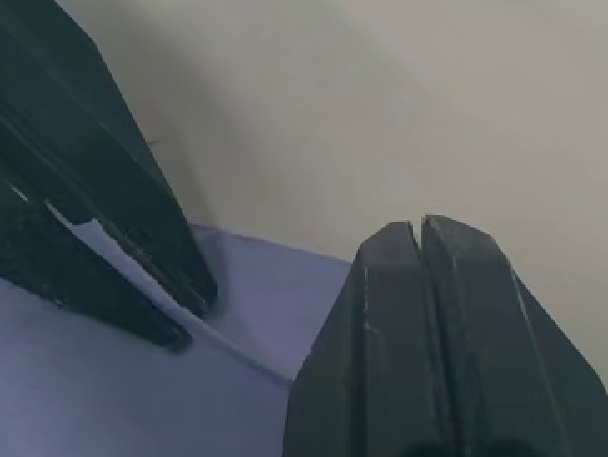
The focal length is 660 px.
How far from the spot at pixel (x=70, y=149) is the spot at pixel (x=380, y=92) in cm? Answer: 6.2 cm
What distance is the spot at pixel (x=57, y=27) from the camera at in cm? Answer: 9.9 cm
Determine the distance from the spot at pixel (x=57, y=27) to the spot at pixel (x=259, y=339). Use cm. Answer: 5.6 cm
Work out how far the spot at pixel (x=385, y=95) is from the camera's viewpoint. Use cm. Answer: 12.9 cm
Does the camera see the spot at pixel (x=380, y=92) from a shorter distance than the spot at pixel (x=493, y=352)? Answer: No
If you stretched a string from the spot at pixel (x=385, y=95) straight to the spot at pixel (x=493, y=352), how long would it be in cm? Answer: 7.6 cm
